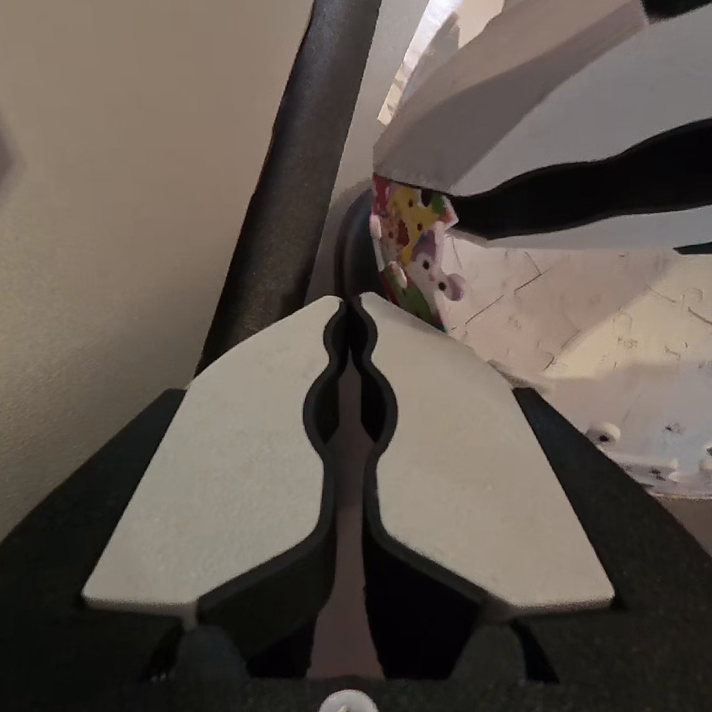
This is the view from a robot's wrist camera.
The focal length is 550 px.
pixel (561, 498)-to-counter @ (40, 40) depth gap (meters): 0.053
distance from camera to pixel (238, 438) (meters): 0.086
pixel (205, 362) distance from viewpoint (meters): 0.136
